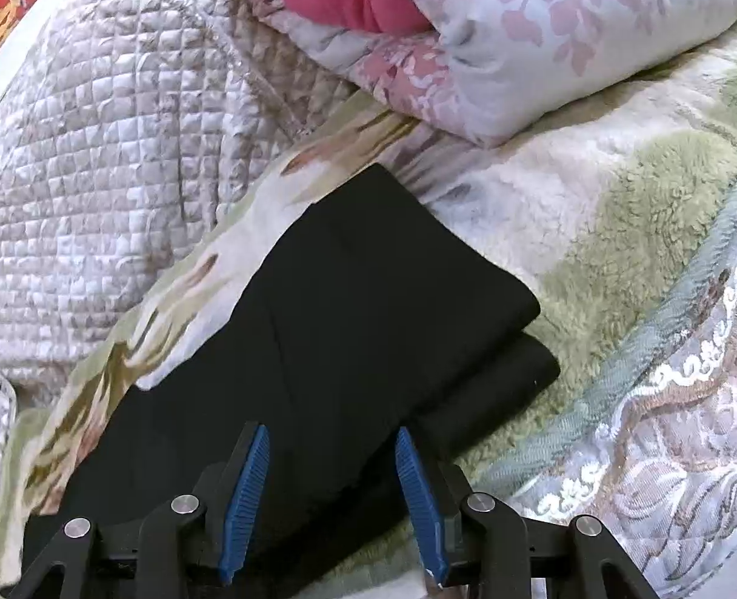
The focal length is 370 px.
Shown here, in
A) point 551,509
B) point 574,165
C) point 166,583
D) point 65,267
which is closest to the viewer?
point 166,583

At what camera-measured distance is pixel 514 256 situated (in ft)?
0.532

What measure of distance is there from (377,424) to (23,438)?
2.433 feet

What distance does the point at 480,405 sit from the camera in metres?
0.114

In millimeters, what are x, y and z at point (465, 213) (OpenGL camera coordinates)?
(54, 48, -198)

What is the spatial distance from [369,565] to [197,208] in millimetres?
512

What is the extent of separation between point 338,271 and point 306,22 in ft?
1.260

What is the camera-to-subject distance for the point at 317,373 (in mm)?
160

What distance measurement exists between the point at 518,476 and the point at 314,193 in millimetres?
284

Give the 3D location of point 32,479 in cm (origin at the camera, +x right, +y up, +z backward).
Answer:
(-49.8, -25.7, -33.5)

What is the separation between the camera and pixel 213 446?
0.593ft

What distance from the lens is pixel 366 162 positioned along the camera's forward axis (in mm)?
327

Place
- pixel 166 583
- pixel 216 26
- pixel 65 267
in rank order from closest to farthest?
pixel 166 583, pixel 216 26, pixel 65 267

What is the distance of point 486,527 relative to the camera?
0.213 feet

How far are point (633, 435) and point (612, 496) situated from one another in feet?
0.079

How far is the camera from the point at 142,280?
508 millimetres

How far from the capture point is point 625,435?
0.347ft

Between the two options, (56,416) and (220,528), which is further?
(56,416)

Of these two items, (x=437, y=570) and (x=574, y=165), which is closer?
(x=437, y=570)

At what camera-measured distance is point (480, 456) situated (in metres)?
0.117

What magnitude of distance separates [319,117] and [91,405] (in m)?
0.545

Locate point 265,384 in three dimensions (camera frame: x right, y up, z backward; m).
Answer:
(-0.052, -0.043, -0.181)
